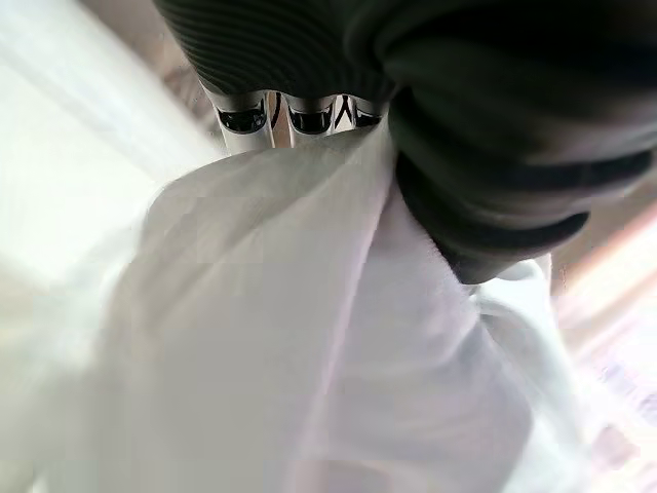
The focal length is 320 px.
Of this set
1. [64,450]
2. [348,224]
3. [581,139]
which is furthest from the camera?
[64,450]

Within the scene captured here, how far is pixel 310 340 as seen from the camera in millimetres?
68

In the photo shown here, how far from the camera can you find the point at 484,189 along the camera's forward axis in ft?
0.18

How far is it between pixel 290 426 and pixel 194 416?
28 mm

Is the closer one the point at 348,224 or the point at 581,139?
the point at 581,139

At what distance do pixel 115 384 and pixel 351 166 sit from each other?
0.308ft

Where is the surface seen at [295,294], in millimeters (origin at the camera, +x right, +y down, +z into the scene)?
(-8, 6, 67)

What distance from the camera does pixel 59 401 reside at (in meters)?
0.24

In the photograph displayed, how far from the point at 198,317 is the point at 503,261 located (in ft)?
0.22

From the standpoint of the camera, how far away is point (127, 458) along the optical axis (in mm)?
104

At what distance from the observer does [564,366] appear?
10.2cm

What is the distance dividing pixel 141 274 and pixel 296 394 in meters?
0.05

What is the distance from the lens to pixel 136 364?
0.09 m

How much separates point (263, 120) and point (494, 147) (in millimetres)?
78

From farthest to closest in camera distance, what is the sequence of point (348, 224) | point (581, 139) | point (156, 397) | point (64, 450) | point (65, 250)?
point (65, 250) > point (64, 450) > point (156, 397) > point (348, 224) > point (581, 139)

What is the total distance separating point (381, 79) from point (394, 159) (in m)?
0.01

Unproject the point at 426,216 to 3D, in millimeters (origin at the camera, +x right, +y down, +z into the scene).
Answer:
(18, -10, 65)

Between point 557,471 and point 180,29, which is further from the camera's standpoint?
point 557,471

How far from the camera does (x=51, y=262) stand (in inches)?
12.90

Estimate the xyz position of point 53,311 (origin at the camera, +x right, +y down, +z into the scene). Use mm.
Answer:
(-252, 42, 290)

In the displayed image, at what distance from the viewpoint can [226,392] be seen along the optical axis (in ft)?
0.25

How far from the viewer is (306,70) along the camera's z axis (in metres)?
0.06

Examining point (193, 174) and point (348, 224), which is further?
point (193, 174)
